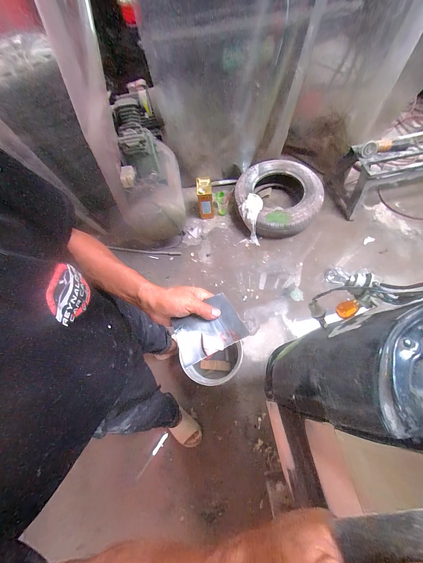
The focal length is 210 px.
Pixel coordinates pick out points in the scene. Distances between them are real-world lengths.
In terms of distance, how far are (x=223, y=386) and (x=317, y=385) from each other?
100.4 centimetres

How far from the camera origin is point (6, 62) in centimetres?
97.1

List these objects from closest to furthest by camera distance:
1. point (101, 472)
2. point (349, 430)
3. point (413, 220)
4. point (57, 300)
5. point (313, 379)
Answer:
point (349, 430) < point (57, 300) < point (313, 379) < point (101, 472) < point (413, 220)

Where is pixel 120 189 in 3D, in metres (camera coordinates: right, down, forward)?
(-0.474, -0.482, 1.113)

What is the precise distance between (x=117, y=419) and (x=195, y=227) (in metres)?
1.329

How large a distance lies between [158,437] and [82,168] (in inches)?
61.82

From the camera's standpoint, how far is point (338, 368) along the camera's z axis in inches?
9.48

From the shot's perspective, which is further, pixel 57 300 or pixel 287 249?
pixel 287 249

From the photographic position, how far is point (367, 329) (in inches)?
9.19

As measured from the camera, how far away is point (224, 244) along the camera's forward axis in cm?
160.6

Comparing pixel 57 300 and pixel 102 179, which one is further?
pixel 102 179

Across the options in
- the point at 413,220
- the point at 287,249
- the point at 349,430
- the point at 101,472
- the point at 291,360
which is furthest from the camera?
the point at 413,220

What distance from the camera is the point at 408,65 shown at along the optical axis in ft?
4.144

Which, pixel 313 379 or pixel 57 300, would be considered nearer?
pixel 57 300

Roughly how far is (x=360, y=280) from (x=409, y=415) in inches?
5.61

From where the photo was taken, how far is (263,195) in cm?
175.4

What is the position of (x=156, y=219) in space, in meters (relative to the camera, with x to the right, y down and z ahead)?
(-0.325, -0.367, 1.264)

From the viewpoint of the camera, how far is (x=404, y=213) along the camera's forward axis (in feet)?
5.540

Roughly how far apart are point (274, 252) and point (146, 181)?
3.072 feet

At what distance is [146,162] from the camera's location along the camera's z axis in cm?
109.8

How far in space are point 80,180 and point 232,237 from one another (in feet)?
3.325

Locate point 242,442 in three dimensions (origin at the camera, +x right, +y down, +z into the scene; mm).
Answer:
(163, 838, 1109)

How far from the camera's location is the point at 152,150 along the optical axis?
1107 mm
